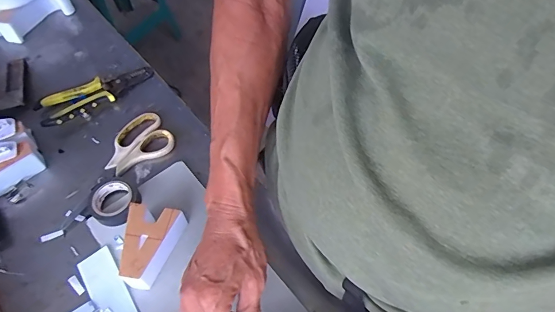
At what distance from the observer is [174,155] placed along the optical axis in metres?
0.541

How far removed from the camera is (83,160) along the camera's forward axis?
0.548m

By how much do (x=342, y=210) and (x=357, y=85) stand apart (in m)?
0.088

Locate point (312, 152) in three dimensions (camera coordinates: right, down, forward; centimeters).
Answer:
(2.7, -0.2, 29.6)

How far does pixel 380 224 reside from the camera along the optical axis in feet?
0.824

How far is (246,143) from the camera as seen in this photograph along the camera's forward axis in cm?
38.0

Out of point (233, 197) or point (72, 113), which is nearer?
point (233, 197)

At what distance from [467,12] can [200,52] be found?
1659mm

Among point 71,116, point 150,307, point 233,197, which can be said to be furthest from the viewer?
point 71,116

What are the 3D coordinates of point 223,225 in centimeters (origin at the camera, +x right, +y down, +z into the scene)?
(-5.0, 6.4, 36.4)

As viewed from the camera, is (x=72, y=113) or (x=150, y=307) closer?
(x=150, y=307)

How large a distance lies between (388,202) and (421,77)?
80 millimetres

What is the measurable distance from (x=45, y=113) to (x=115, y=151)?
0.141 meters

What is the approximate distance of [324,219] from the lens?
291mm

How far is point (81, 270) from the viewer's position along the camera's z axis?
1.486 feet

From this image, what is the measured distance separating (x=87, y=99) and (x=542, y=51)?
572mm

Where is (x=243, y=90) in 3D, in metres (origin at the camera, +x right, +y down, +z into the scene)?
(-0.032, -0.063, 0.379)

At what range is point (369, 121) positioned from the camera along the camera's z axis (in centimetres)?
25.9

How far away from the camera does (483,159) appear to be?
230 mm

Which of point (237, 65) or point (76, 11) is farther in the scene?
point (76, 11)

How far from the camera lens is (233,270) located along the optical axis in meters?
0.342

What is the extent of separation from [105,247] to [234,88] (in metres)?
0.254

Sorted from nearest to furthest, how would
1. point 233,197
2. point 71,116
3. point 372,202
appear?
point 372,202, point 233,197, point 71,116
